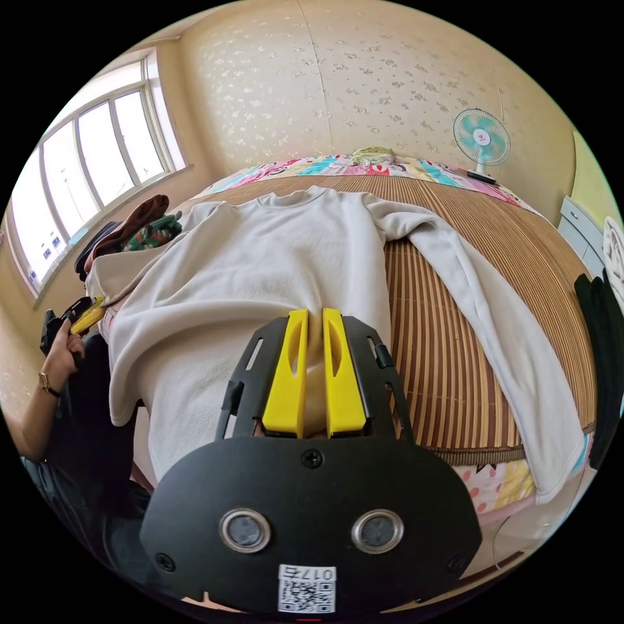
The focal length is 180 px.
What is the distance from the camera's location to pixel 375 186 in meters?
0.489

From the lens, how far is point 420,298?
188mm

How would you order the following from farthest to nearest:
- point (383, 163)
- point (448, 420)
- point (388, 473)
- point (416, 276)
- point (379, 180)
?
1. point (383, 163)
2. point (379, 180)
3. point (416, 276)
4. point (448, 420)
5. point (388, 473)

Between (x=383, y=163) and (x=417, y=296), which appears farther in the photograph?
(x=383, y=163)

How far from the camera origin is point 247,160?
132.9 cm

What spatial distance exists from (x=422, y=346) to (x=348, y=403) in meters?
0.124

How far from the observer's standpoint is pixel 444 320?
0.165 m

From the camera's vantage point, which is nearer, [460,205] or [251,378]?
[251,378]

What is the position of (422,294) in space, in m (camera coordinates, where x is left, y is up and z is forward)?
(-0.129, 0.028, 0.191)

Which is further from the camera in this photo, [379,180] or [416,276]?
[379,180]

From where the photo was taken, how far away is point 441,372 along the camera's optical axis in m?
0.133

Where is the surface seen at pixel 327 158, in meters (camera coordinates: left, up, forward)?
(-0.116, 1.189, 1.054)

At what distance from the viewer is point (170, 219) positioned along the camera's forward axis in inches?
17.43

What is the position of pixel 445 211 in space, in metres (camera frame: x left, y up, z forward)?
(-0.335, 0.268, 0.339)

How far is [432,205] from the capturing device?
0.370 m

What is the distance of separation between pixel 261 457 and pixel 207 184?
7.716ft

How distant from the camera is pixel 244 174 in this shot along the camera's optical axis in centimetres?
117.0

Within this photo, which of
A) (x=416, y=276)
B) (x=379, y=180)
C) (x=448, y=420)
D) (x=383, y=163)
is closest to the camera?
(x=448, y=420)

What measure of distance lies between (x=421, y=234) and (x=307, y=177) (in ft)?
2.328

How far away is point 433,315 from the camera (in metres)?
0.171

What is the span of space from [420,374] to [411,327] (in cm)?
5.0

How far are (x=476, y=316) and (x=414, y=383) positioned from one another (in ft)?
0.340

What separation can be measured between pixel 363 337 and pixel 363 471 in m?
0.068
